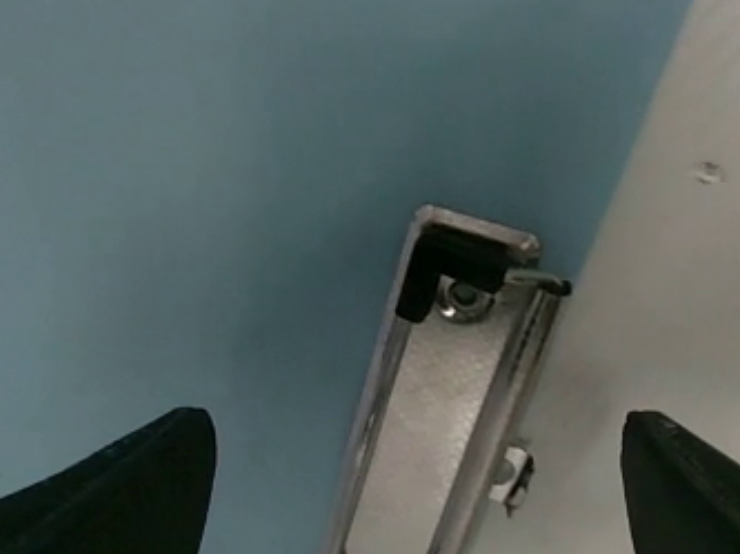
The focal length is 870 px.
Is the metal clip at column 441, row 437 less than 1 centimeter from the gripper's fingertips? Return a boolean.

False

